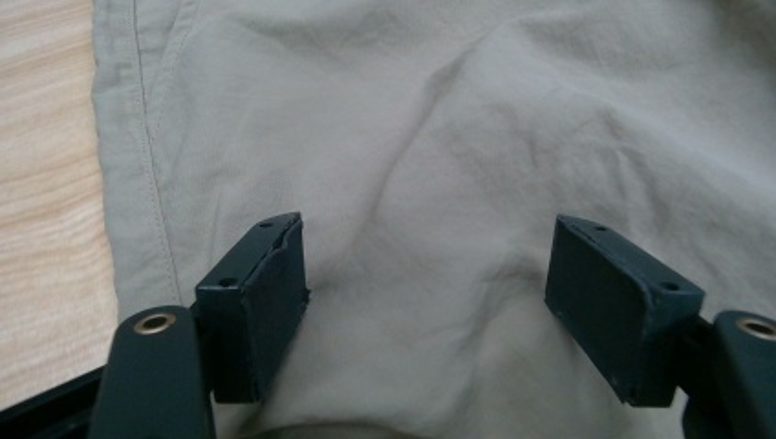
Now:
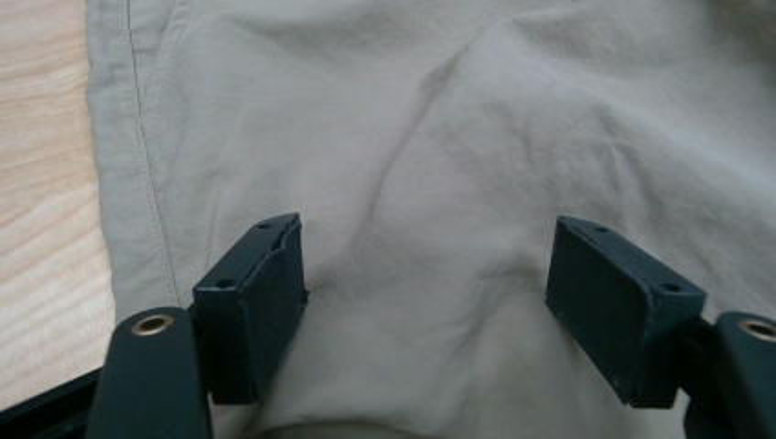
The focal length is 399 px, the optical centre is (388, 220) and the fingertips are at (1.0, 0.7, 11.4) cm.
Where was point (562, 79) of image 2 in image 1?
[728, 257]
